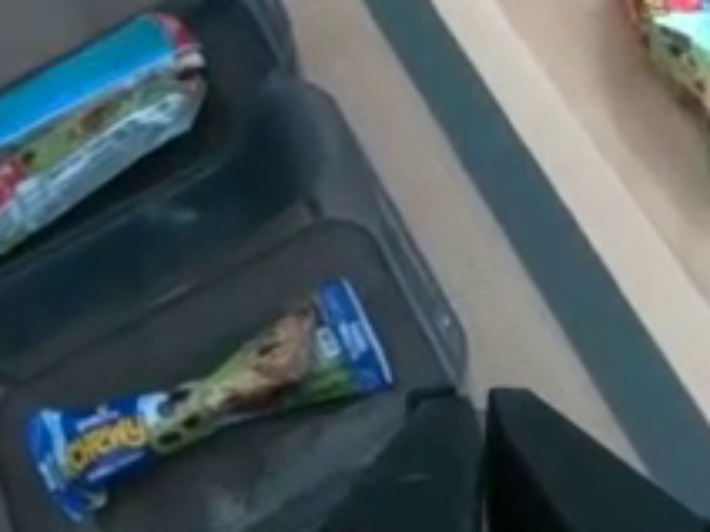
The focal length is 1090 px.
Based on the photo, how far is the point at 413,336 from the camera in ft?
1.342

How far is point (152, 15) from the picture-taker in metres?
0.501

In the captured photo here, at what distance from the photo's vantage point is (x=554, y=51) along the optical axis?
0.454m

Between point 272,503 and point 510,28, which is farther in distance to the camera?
point 510,28

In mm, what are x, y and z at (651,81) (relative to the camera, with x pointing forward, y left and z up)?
(435, -119, 74)

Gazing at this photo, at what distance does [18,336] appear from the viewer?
0.434 metres

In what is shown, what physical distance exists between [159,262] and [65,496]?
3.83 inches

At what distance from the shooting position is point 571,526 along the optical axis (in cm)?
7.5

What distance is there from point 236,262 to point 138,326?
0.046 metres

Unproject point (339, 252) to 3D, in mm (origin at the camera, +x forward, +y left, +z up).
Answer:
(432, 6, 5)

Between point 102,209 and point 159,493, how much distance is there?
0.130 metres

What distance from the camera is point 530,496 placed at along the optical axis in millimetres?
84

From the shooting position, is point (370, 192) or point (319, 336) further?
point (370, 192)

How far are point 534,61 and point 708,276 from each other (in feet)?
0.394

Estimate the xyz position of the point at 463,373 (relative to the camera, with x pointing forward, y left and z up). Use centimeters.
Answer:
(39.9, -4.0, -3.9)

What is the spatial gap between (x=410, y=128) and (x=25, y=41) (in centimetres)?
18.6

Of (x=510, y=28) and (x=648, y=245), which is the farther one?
(x=510, y=28)

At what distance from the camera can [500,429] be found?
0.094 metres

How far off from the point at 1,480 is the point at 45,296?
7.2 centimetres

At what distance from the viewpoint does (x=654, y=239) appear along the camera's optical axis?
40.6 cm

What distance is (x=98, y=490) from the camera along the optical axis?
15.57 inches
